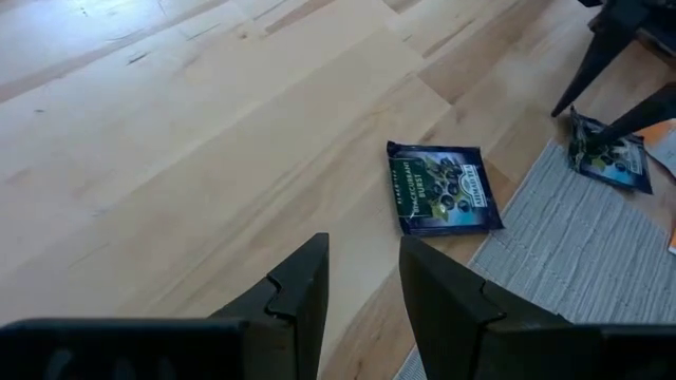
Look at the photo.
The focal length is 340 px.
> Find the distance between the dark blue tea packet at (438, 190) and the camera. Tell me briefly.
About 226 mm.
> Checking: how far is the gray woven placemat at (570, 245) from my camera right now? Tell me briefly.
I'd say 239 mm.
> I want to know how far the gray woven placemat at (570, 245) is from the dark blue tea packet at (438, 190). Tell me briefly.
approx 106 mm
